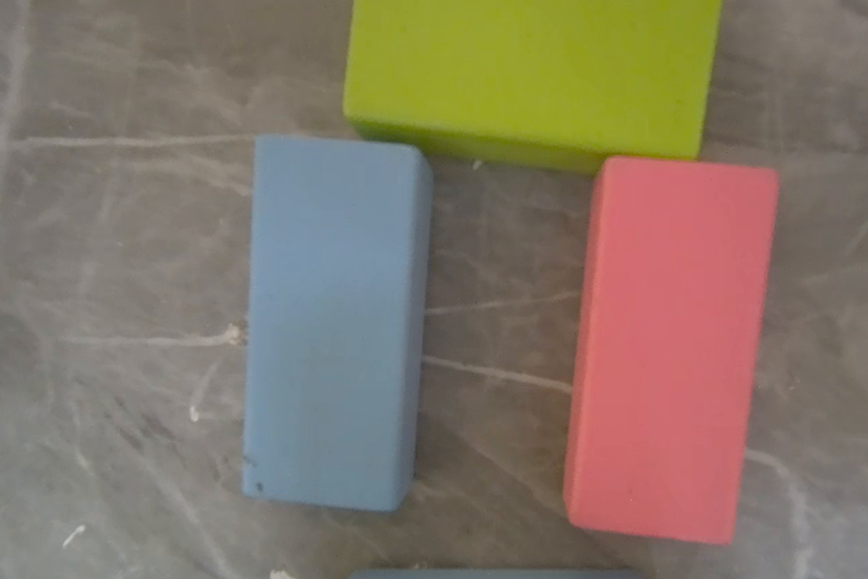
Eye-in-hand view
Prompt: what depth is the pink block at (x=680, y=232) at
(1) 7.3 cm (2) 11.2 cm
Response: 1

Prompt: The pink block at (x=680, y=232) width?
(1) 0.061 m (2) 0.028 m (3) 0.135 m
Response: 2

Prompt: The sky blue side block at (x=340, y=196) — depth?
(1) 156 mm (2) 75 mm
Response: 2

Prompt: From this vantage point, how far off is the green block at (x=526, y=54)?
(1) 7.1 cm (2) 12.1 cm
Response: 1

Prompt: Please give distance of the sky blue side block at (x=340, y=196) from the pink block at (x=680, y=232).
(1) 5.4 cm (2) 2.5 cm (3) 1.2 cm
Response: 1

